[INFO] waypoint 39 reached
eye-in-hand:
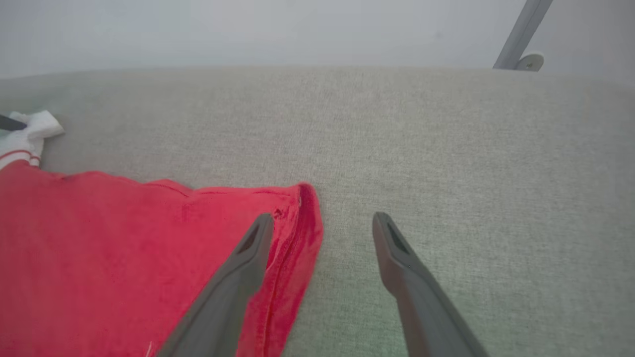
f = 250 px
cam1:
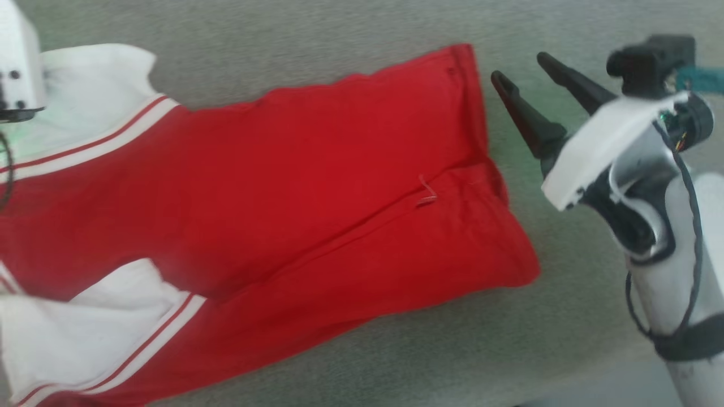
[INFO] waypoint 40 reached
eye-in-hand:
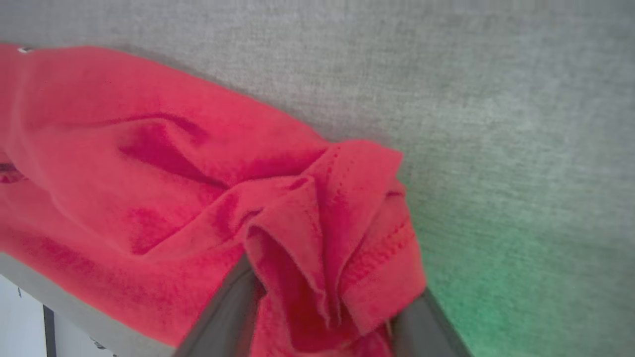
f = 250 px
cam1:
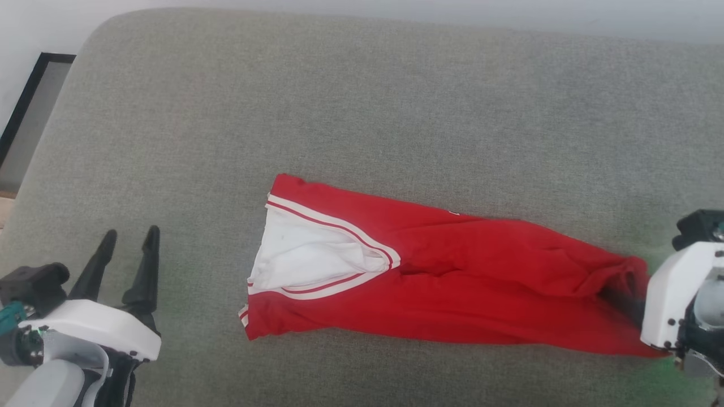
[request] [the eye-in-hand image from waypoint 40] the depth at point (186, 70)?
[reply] 10.3 cm
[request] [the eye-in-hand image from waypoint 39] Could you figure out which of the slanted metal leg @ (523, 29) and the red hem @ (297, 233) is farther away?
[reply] the slanted metal leg
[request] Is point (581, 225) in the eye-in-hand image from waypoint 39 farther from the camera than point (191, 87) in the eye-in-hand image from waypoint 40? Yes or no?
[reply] yes
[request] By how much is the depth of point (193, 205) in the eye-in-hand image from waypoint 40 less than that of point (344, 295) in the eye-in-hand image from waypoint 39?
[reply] 4.3 cm
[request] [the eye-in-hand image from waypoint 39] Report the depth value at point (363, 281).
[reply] 14.6 cm
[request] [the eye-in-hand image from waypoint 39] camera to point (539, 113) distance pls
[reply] 20.3 cm
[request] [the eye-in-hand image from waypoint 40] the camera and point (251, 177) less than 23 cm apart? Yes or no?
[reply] yes
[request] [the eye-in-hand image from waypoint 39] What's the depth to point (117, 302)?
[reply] 14.9 cm
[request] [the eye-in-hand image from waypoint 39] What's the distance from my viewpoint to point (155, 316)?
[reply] 14.3 cm
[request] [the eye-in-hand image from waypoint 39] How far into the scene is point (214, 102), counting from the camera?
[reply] 24.3 cm
